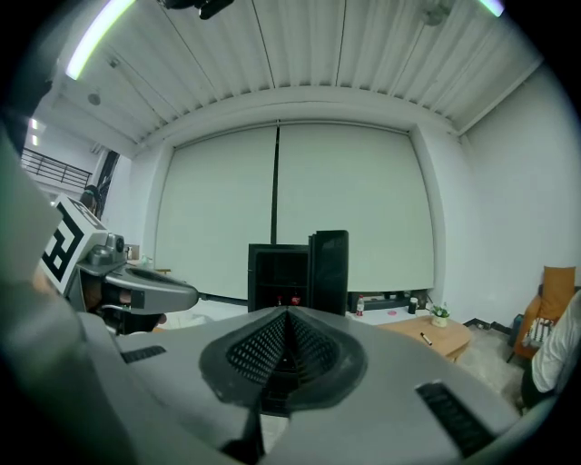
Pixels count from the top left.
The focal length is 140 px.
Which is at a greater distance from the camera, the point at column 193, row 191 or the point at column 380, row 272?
the point at column 193, row 191
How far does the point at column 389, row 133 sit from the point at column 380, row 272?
1.71 m
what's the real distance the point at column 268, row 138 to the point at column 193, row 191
1.08 m
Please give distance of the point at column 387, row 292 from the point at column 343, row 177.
1.51 m
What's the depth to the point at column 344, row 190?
1.29 m
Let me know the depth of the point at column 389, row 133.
1.27 m
